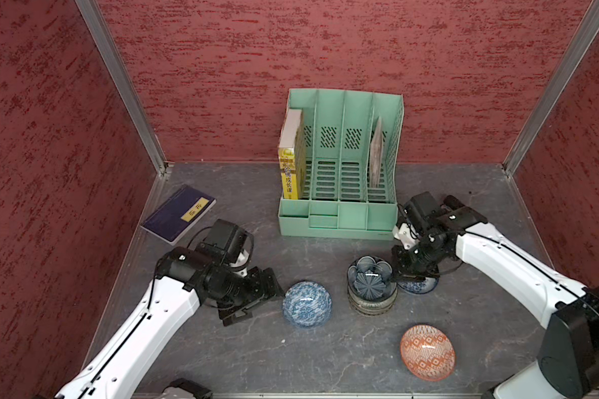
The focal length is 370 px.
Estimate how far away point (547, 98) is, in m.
1.043
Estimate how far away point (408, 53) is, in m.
0.961
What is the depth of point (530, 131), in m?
1.133
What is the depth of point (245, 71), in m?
1.008
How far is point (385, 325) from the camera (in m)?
0.893
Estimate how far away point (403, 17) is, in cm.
89.1
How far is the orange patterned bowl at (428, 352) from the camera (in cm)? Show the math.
Actual size ≈ 11.2 cm
Edge pixels: (410, 370), (445, 334)
Size in pixels = √((445 - 410)² + (370 - 334)²) = 50 px
Distance = focal length × actual size / size in pixels = 370 × 11.2 / 50 = 82.9 cm
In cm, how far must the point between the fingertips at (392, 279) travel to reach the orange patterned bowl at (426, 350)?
18.2
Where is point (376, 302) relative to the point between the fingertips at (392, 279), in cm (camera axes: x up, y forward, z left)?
-4.5, -2.7, 4.0
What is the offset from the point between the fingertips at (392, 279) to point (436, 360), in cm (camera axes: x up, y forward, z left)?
-18.0, -1.7, -9.6
